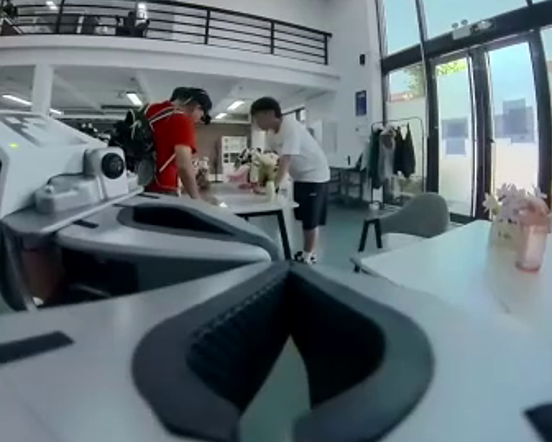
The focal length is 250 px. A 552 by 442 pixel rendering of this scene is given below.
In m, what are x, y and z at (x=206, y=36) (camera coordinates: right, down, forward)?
(-1.313, -3.113, 3.471)

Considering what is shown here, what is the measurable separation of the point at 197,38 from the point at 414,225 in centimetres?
443.5

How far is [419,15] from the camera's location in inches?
101.29

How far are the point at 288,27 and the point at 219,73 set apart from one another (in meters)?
1.793

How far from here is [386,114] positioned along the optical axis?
151.90 inches

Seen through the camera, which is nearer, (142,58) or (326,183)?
(326,183)

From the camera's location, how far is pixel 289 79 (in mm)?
4258

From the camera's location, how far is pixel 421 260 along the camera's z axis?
0.658 metres

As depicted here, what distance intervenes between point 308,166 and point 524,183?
2.663 metres

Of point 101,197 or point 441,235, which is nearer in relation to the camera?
point 101,197

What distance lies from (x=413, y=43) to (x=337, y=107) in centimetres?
203.0

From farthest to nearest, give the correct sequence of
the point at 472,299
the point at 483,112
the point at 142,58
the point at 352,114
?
the point at 352,114, the point at 142,58, the point at 483,112, the point at 472,299

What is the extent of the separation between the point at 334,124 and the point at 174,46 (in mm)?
3450

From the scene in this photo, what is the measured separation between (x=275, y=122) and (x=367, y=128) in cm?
282.6

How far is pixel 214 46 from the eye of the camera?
3478mm

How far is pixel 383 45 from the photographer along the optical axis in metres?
3.427

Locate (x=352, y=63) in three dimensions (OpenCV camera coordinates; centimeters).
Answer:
(147.4, -297.1, 394.8)

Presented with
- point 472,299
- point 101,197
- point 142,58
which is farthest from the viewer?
point 142,58

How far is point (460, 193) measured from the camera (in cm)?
296.5

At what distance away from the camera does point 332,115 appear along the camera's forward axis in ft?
15.919

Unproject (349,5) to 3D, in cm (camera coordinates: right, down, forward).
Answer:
(143.1, -416.1, 352.3)

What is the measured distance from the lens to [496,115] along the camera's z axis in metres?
2.227

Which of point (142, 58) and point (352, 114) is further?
point (352, 114)
